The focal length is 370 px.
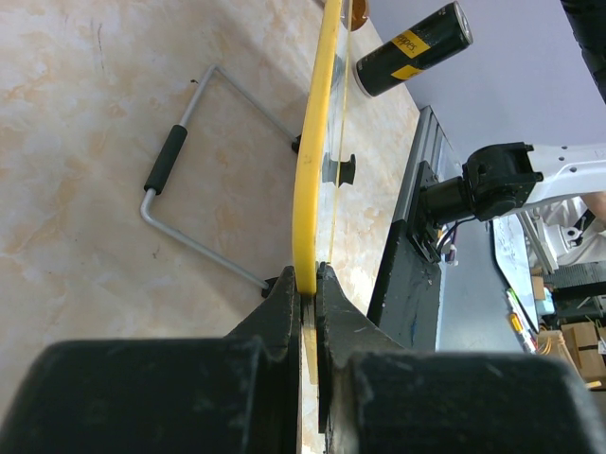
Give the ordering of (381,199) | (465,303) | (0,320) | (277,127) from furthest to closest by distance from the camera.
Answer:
(465,303) > (381,199) > (277,127) > (0,320)

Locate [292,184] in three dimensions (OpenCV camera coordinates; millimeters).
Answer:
(-14, -38, 331)

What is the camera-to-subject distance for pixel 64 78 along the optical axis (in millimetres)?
199

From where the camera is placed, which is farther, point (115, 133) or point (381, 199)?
point (381, 199)

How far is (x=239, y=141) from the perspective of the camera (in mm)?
294

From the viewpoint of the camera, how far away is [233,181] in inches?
10.90

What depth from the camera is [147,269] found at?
20.5 centimetres

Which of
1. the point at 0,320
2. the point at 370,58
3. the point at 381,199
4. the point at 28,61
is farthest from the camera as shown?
the point at 370,58

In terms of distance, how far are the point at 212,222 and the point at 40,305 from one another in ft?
0.36

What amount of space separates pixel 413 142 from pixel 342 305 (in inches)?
24.02

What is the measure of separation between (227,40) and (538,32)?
1.970ft

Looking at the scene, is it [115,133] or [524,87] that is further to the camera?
[524,87]

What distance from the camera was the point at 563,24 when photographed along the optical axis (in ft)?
2.05

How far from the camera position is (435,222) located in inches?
21.76

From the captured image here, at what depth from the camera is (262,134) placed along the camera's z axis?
32.0 centimetres

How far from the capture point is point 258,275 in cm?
27.0

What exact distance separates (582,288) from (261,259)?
5174 millimetres

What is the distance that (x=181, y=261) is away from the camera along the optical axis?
0.22 m

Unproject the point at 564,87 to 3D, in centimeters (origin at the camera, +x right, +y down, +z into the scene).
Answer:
(48.3, -26.4, 68.7)

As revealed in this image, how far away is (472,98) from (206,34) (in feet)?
2.03

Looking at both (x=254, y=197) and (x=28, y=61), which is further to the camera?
(x=254, y=197)

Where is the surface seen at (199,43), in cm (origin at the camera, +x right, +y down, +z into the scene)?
(-8.6, -14.6, 28.9)

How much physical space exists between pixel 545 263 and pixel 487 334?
969 millimetres
